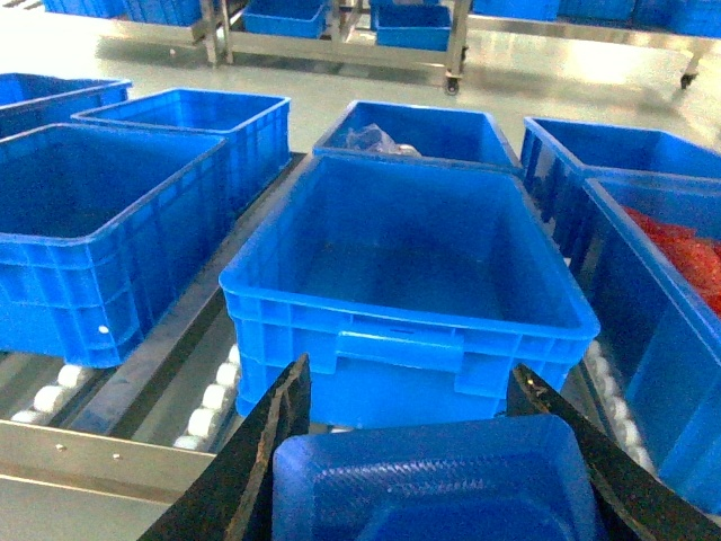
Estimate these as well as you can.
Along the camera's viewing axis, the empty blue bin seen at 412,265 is 75.4cm out.
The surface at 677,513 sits 6.1cm from the camera.
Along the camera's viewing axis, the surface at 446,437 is 6.8cm out.
